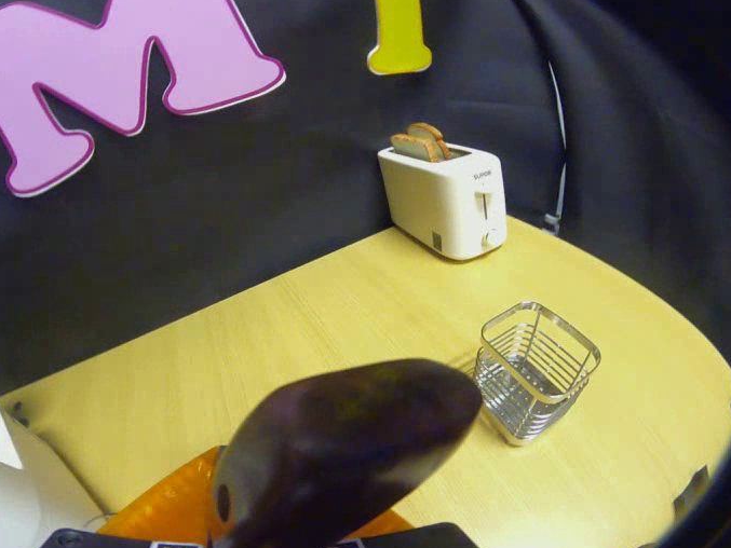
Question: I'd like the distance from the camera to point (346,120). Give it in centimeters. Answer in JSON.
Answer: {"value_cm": 49.1}

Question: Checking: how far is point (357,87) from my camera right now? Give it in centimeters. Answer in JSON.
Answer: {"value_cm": 46.6}

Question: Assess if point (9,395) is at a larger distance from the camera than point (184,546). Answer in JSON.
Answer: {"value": true}

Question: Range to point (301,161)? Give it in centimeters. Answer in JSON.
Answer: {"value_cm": 48.5}

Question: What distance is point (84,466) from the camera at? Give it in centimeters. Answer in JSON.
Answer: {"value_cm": 26.9}

